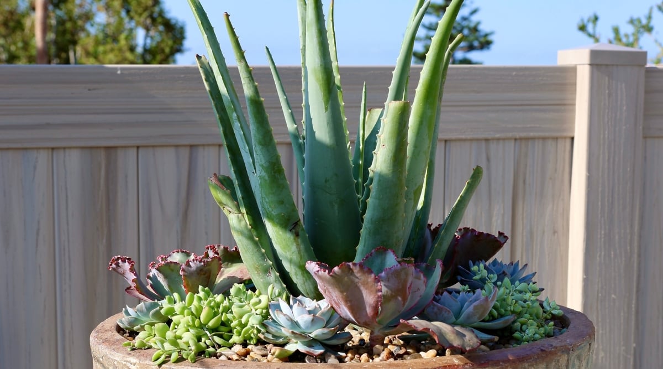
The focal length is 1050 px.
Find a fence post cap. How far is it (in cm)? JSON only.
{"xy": [602, 56], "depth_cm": 189.3}
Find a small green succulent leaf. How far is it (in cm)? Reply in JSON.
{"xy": [388, 186], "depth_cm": 104.0}
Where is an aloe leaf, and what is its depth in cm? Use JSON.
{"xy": [274, 187], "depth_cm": 107.0}
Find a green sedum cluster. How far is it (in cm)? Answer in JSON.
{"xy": [203, 324], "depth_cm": 107.1}
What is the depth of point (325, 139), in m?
1.079
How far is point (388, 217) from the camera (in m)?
1.056
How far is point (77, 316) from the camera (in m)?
1.666
